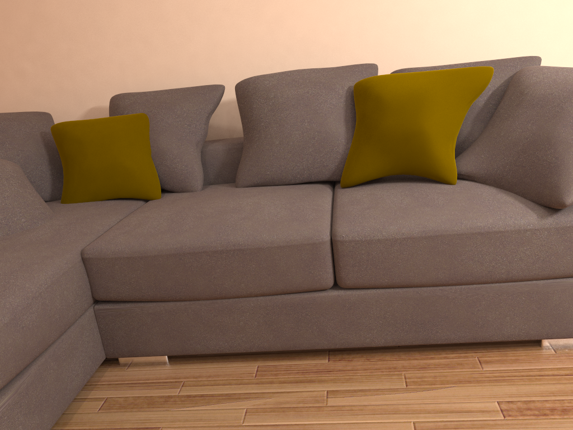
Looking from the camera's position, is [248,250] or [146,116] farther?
[146,116]

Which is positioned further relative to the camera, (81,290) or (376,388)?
(81,290)

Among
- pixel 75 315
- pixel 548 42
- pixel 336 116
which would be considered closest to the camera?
pixel 75 315

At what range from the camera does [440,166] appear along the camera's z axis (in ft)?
6.92

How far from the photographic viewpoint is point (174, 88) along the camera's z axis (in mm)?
3173

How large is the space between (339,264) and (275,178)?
0.80m

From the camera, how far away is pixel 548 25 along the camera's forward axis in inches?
112

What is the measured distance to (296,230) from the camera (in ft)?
6.15

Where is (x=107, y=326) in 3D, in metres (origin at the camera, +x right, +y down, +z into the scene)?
(-0.74, 0.46, 2.05)

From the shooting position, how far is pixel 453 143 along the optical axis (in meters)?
2.14

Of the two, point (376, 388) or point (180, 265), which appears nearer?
point (376, 388)

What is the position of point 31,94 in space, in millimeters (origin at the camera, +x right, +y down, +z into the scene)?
(-1686, -794, 3283)

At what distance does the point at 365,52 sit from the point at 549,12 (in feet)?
3.43

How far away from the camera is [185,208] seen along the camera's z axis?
7.43ft

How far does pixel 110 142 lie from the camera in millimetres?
2613

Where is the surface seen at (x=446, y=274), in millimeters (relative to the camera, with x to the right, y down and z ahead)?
(585, 218, 1817)

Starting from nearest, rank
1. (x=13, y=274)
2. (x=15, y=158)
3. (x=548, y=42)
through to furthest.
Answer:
(x=13, y=274) → (x=15, y=158) → (x=548, y=42)

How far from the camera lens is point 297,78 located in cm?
257

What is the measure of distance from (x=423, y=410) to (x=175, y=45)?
251 cm

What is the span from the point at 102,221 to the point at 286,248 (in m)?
0.96

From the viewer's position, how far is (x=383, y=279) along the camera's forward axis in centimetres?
185

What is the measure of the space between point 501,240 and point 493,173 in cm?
37

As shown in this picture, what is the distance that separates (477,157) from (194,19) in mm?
1909
